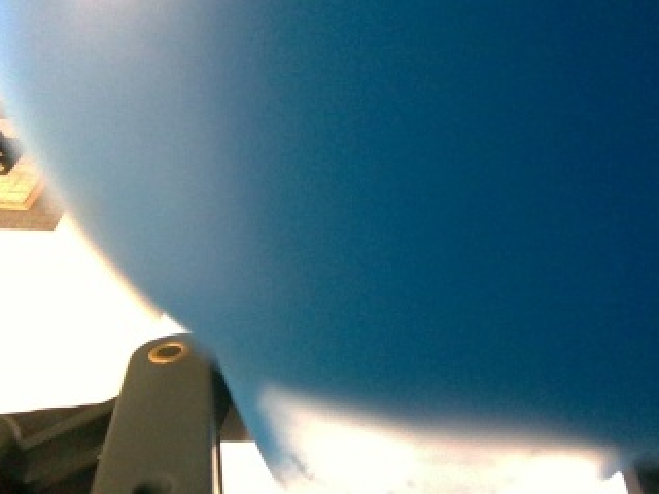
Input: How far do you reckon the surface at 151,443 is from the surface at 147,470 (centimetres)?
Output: 0.6 cm
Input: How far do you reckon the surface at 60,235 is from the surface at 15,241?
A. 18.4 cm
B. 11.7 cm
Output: B
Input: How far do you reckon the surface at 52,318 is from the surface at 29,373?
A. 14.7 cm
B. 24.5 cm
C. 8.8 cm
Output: A
